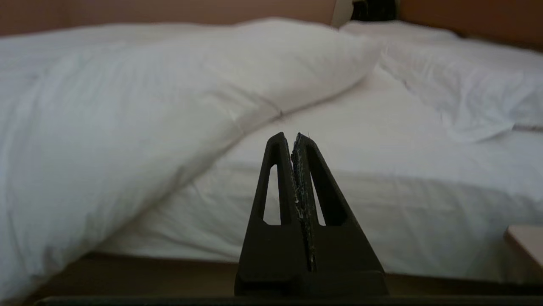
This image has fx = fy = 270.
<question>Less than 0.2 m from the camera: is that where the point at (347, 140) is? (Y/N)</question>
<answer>N</answer>
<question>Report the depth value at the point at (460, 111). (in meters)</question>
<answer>approx. 0.589 m</answer>
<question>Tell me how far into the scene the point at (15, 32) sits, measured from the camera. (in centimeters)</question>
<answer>approx. 204.6 cm</answer>
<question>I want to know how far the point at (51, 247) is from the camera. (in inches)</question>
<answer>approx. 18.1 in</answer>
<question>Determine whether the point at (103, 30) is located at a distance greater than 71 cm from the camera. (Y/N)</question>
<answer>Y</answer>
